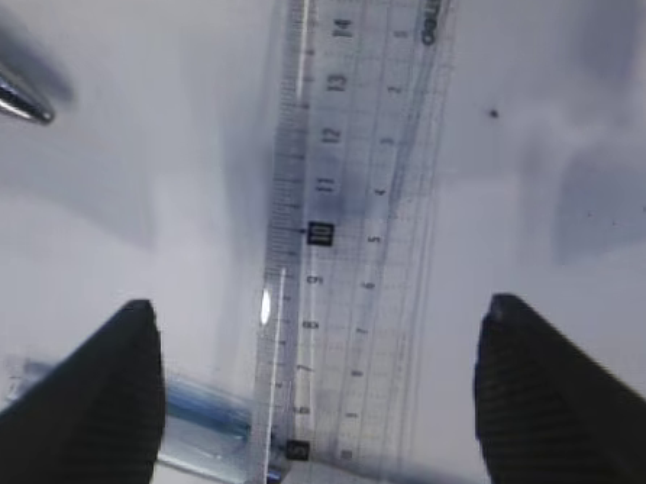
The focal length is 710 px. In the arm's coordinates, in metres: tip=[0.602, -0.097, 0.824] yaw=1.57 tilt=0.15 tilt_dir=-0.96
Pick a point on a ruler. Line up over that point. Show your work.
Ruler: at (355, 197)
Spot straight below the gripper: (327, 234)
Error right in the image: about 0.005 m
Error up in the image: about 0.008 m
Image right, in the arm's axes = (cos(yaw), sin(yaw)) = (cos(1.57), sin(1.57)) = (0.001, 1.000)
Image up, in the arm's axes = (-sin(yaw), cos(yaw)) = (-1.000, 0.001)
Move = error right * image right + error up * image up = 0.005 * (0.001, 1.000) + 0.008 * (-1.000, 0.001) = (-0.008, 0.005) m
New position = tip + move = (0.602, -0.097) + (-0.008, 0.005) = (0.594, -0.092) m
Length of the move = sqrt((-0.008)^2 + 0.005^2) = 0.009 m
Already lined up (within 0.02 m)? 0.009 < 0.02, so yes
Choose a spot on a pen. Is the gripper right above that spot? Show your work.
Pen: at (204, 435)
Spot straight below the gripper: (327, 234)
Error right in the image: about -0.026 m
Error up in the image: about -0.048 m
Image right, in the arm's axes = (cos(yaw), sin(yaw)) = (cos(1.57), sin(1.57)) = (0.001, 1.000)
Image up, in the arm's axes = (-sin(yaw), cos(yaw)) = (-1.000, 0.001)
Move = error right * image right + error up * image up = -0.026 * (0.001, 1.000) + (-0.048) * (-1.000, 0.001) = (0.048, -0.026) m
New position = tip + move = (0.602, -0.097) + (0.048, -0.026) = (0.650, -0.123) m
Length of the move = sqrt(0.048^2 + (-0.026)^2) = 0.055 m
Lined up (within 0.02 m)? 0.055 >= 0.02, so no
